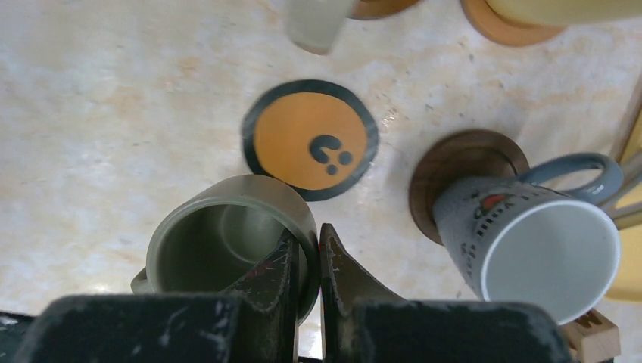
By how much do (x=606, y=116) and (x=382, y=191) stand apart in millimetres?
169

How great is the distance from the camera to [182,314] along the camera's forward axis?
32mm

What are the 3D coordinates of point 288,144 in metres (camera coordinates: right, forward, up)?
(-0.023, 0.223, 0.026)

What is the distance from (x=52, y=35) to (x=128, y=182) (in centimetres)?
9.7

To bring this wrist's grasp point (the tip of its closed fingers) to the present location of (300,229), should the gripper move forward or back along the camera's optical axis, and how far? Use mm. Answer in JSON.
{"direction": "back", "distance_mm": 29}

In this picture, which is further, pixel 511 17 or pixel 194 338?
pixel 511 17

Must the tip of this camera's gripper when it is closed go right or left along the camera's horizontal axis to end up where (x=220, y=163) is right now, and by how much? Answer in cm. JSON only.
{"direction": "left", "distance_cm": 6.5}

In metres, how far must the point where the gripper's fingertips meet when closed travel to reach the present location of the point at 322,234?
0.023

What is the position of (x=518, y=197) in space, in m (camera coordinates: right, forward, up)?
(0.095, 0.157, -0.006)

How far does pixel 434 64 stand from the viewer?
8.43 inches

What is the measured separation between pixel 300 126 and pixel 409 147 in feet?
0.254

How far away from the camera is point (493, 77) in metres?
0.219

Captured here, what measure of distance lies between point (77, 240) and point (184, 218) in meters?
0.163

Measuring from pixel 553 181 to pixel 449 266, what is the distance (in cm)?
10.0

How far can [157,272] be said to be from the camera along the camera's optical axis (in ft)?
0.402

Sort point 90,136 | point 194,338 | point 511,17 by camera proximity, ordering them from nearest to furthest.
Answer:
point 194,338, point 511,17, point 90,136

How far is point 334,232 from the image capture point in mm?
130

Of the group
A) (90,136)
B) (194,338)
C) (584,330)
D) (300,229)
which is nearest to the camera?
(194,338)

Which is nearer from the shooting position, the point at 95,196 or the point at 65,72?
the point at 65,72

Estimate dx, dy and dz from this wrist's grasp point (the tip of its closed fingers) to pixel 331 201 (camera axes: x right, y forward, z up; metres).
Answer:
(0.011, 0.088, 0.008)

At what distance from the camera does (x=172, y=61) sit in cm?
20.3

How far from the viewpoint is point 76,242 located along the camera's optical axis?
0.767 feet

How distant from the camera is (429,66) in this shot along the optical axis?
8.44 inches

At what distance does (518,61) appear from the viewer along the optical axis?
0.217m

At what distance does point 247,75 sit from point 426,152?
13.3cm

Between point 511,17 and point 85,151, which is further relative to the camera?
point 85,151

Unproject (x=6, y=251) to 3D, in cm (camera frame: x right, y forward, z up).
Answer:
(-22.6, 23.3, -4.9)
